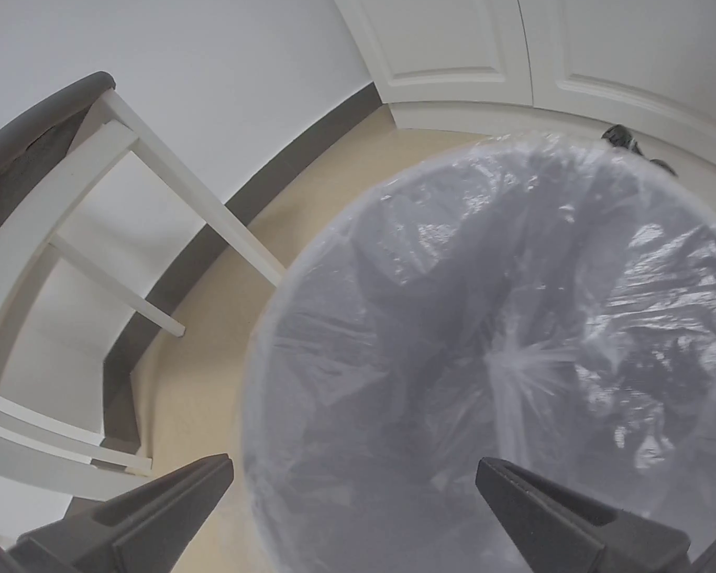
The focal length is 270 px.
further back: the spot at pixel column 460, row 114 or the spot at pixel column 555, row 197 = the spot at pixel column 460, row 114
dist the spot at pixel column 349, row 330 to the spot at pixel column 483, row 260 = 3.6 inches
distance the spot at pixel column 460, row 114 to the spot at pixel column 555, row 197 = 22.9 inches
